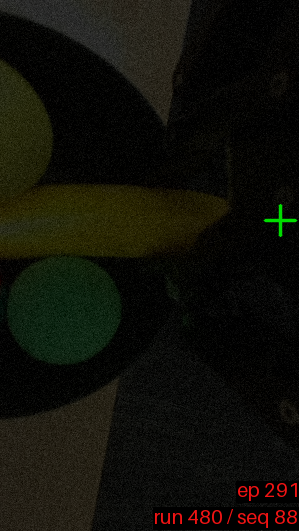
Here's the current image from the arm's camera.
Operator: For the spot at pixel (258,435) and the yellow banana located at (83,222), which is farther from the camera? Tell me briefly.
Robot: I'd go with the spot at pixel (258,435).
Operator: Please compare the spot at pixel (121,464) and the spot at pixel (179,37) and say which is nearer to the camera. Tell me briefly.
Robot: The spot at pixel (179,37) is nearer the lens.
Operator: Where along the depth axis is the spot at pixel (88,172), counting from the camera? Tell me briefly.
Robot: I'd estimate 19.4 cm.
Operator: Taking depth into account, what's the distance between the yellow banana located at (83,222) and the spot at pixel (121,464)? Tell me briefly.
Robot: roughly 142.0 cm
